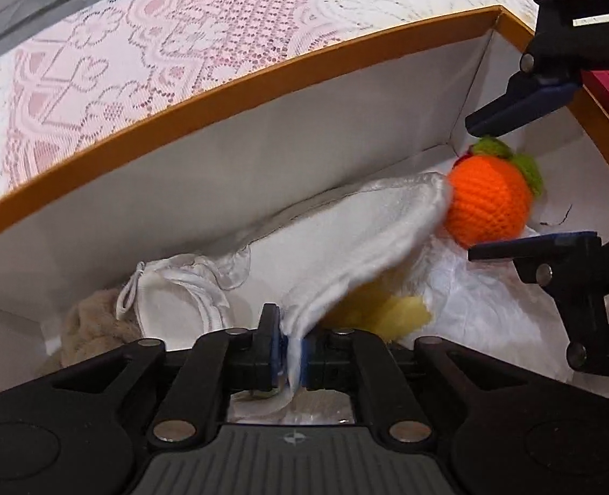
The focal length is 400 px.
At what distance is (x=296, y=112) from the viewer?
0.157 m

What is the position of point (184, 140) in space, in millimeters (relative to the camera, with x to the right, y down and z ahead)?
(-46, -40, 144)

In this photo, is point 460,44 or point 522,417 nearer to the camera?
point 522,417

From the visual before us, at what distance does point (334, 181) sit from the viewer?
217mm

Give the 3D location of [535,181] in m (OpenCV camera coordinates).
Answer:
(0.108, -0.029, 0.163)

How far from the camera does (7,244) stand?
0.463 ft

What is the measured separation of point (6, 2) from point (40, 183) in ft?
5.278

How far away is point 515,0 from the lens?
1.037ft

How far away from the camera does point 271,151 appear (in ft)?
0.565

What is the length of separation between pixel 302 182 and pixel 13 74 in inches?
13.73

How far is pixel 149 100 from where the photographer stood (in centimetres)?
27.7

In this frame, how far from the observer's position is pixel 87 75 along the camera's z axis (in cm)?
29.5

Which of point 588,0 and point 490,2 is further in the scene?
point 490,2

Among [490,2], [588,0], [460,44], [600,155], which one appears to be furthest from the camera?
[490,2]

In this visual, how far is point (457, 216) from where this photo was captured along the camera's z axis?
15.9cm

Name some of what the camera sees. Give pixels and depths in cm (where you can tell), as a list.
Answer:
- lace tablecloth (196,36)
- white drawstring pouch (180,300): 16.0 cm
- beige plush (93,327): 17.0 cm
- orange crocheted ball (488,204): 15.0 cm
- white cloth (362,231)
- orange-rimmed box (196,117): 13.7 cm

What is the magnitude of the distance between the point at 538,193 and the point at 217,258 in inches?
6.51
